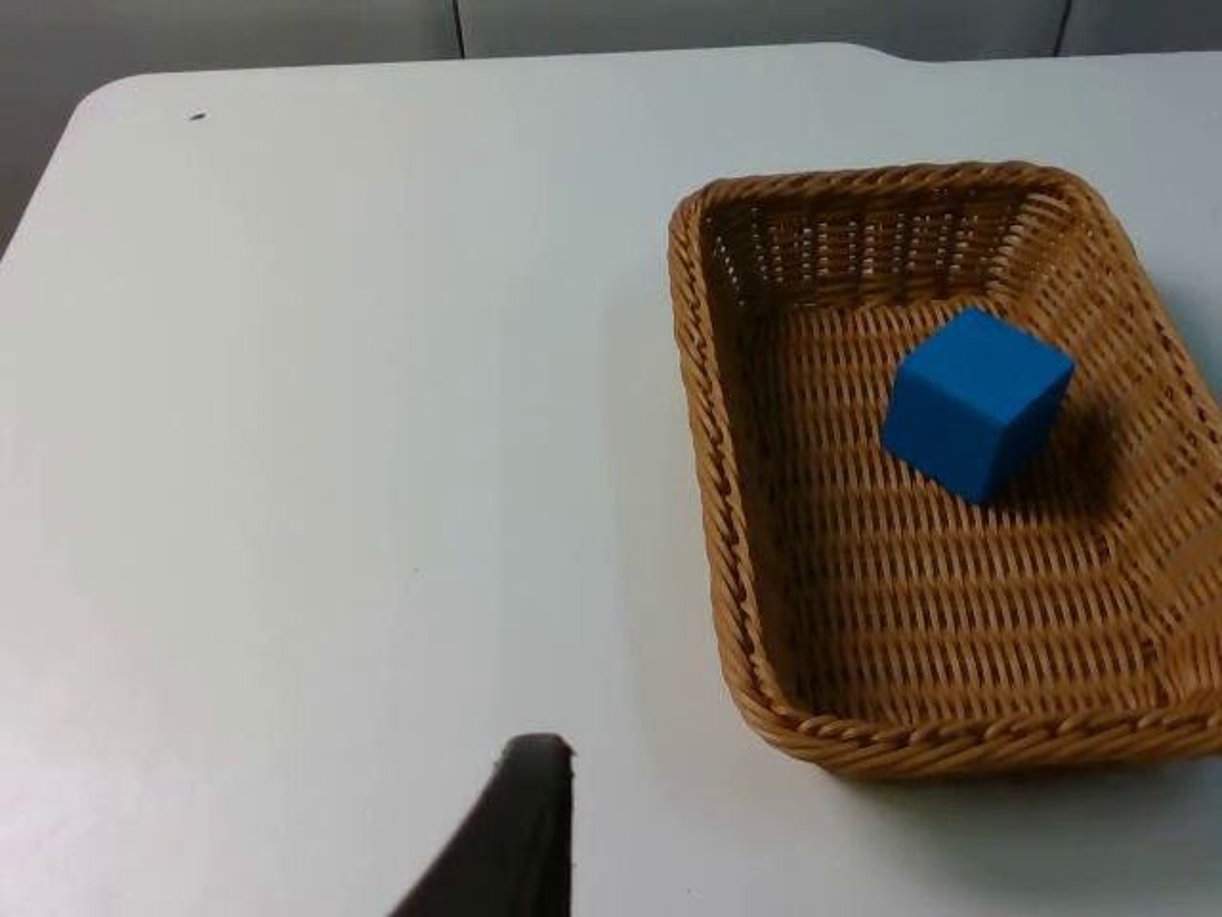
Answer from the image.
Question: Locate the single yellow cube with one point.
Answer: I can't spot any single yellow cube.

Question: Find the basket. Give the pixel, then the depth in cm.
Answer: (703, 438), 44.9 centimetres

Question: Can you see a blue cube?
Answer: Yes.

